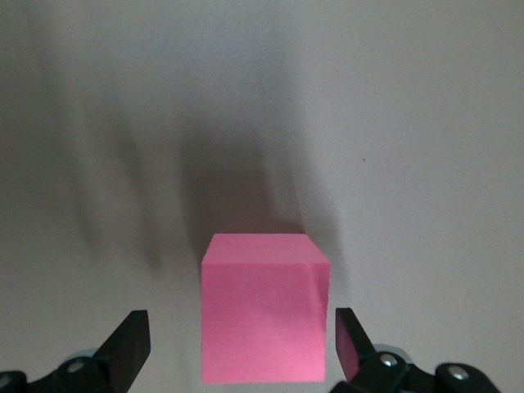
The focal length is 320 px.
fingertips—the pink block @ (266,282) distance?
1.4 in

